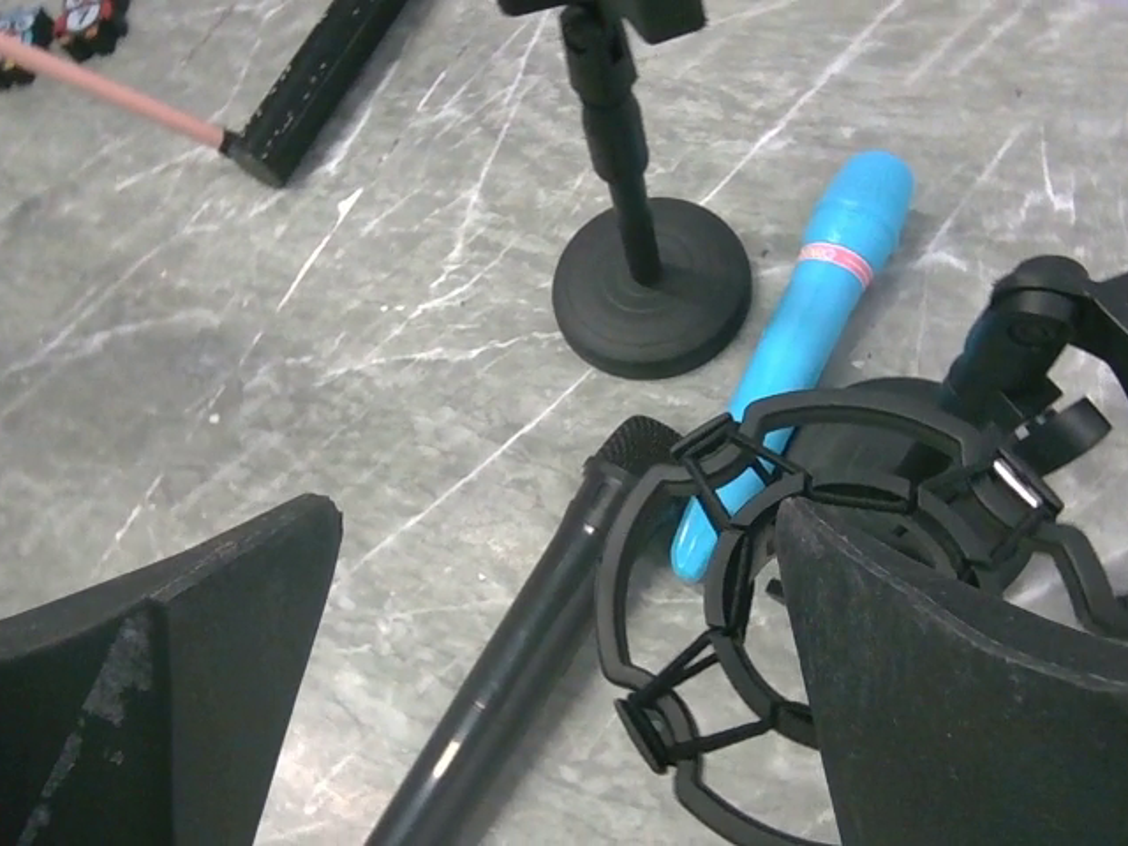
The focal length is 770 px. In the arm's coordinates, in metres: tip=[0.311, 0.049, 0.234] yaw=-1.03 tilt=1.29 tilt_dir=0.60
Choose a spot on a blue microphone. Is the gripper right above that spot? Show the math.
Blue microphone: pixel (859, 215)
Spot straight below the gripper: (671, 655)
Gap right in the image ≈ 0.107 m
Gap up in the image ≈ 0.200 m
Image right, in the arm's axes = (cos(yaw), sin(yaw)) = (cos(-1.03), sin(-1.03)) = (0.515, -0.857)
Image up, in the arm's axes = (-sin(yaw), cos(yaw)) = (0.857, 0.515)
Move = gap right × image right + gap up × image up = 0.107 × (0.515, -0.857) + 0.200 × (0.857, 0.515) = (0.227, 0.011) m
Goal = tip + move = (0.311, 0.049) + (0.227, 0.011) = (0.538, 0.060) m
Length of the move = √(0.227² + 0.011²) = 0.227 m
Lined up (within 0.02 m)? 0.227 ≥ 0.02, so no
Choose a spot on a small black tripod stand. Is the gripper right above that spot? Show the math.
Small black tripod stand: pixel (651, 295)
Spot straight below the gripper: (671, 655)
Gap right in the image ≈ 0.001 m
Gap up in the image ≈ 0.184 m
Image right, in the arm's axes = (cos(yaw), sin(yaw)) = (cos(-1.03), sin(-1.03)) = (0.515, -0.857)
Image up, in the arm's axes = (-sin(yaw), cos(yaw)) = (0.857, 0.515)
Move = gap right × image right + gap up × image up = 0.001 × (0.515, -0.857) + 0.184 × (0.857, 0.515) = (0.158, 0.094) m
Goal = tip + move = (0.311, 0.049) + (0.158, 0.094) = (0.469, 0.143) m
Length of the move = √(0.158² + 0.094²) = 0.184 m
Lined up (within 0.02 m)? 0.184 ≥ 0.02, so no
